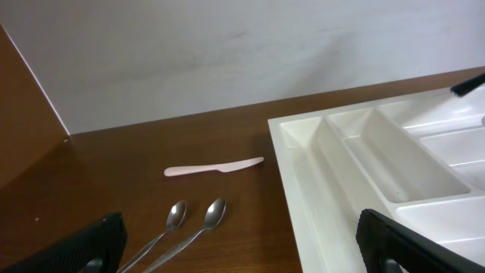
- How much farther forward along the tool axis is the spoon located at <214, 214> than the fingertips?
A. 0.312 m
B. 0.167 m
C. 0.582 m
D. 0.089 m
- B
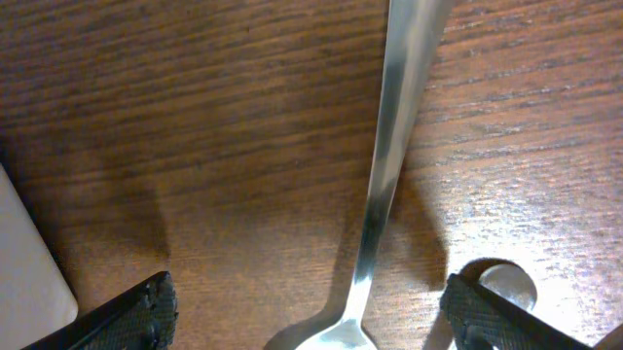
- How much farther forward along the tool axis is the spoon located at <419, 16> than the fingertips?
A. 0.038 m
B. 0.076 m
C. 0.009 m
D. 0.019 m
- D
